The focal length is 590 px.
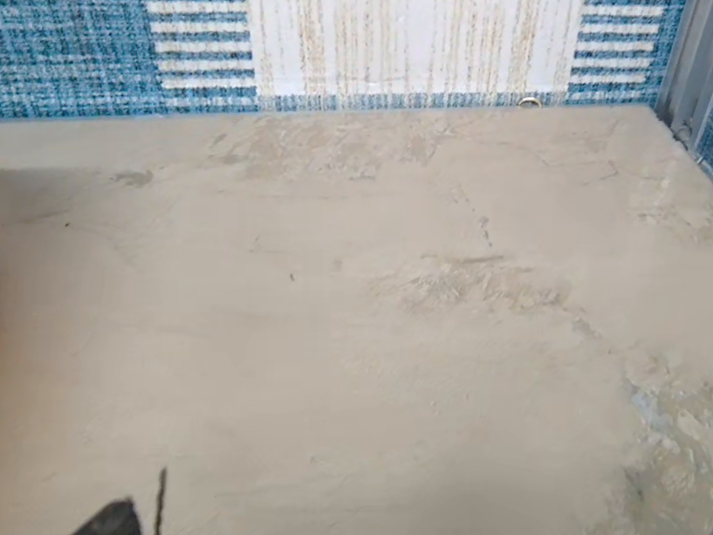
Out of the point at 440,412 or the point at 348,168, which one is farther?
the point at 348,168

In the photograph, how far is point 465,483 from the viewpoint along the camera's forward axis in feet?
0.76

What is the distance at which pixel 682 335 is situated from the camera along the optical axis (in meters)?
0.28

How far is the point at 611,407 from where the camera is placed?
252mm

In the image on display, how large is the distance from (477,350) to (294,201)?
0.478ft

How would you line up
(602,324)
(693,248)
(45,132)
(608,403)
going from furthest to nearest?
(45,132) → (693,248) → (602,324) → (608,403)

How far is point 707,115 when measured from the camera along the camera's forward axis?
452 mm

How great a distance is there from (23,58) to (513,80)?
1.203ft

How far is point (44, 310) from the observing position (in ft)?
0.99

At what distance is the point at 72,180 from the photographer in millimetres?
376

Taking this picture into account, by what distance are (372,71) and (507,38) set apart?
11.0 centimetres

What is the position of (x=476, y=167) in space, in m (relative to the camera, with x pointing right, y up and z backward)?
(0.081, 0.063, -0.381)

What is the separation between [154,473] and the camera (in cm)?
24.1

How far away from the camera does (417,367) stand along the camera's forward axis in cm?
27.1

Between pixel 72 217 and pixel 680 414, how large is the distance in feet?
1.07

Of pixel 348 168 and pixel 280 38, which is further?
pixel 280 38

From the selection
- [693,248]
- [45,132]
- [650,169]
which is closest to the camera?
[693,248]

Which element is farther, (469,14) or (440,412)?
(469,14)

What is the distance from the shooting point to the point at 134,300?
306 millimetres

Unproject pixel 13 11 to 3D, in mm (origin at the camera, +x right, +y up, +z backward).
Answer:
(-233, 166, -425)

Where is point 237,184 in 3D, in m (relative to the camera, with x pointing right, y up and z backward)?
(-0.071, 0.049, -0.372)

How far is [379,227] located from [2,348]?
185 mm

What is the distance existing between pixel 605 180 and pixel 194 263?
0.26 meters
